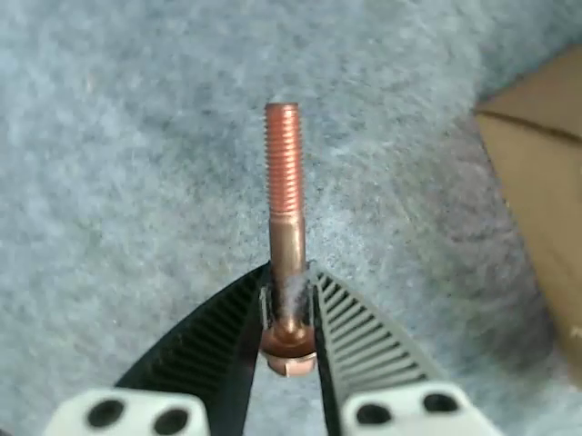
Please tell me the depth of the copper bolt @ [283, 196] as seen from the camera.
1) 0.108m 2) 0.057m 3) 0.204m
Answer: 1
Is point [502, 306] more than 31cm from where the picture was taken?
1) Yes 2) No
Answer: 2
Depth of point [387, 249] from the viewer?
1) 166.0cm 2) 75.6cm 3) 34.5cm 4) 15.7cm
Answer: 4
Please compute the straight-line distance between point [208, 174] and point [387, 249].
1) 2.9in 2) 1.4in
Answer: 1
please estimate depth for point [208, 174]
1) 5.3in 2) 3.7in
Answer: 1
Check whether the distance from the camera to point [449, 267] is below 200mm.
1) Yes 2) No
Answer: 1
